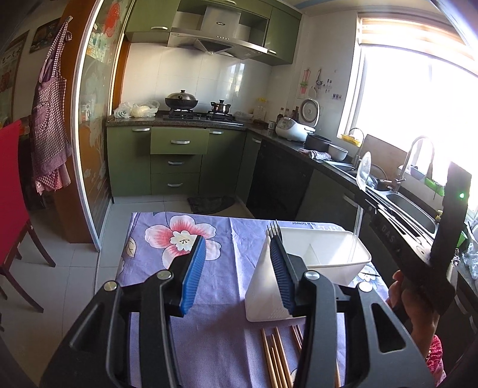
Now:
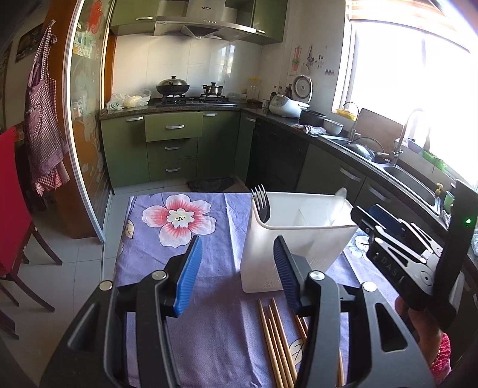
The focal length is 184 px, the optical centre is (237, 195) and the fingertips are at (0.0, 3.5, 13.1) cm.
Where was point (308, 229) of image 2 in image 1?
[320, 267]
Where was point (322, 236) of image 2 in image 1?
[334, 273]
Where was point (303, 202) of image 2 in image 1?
[314, 237]
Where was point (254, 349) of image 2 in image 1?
[256, 376]
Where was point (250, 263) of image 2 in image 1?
[256, 293]
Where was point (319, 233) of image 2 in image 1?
[330, 270]
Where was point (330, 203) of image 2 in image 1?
[341, 239]
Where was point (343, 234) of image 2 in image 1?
[351, 270]
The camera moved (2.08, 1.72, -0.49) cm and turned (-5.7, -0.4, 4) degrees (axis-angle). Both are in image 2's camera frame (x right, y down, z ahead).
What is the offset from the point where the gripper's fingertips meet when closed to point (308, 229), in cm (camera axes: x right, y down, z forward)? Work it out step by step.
Same point in image 1: (320, 267)
Lens distortion: too large to triangulate
Depth by eye ≈ 17.9 cm
Right of the camera ≈ 7.3 cm
Down from the camera ≈ 3.5 cm
Offset = (right, down, depth) - fingertips = (7.3, 3.5, 17.9) - (0.0, 3.5, 13.1) = (7.3, 0.0, 4.8) cm
Between the fingers? no
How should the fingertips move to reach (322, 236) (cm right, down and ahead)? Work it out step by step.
Same point in image 1: (334, 273)
Lens distortion: too large to triangulate
Depth by eye ≈ 19.1 cm
Right of the camera ≈ 9.8 cm
Down from the camera ≈ 4.6 cm
Offset = (right, down, depth) - fingertips = (9.8, 4.6, 19.1) - (0.0, 3.5, 13.1) = (9.8, 1.1, 6.0) cm
Between the fingers? no
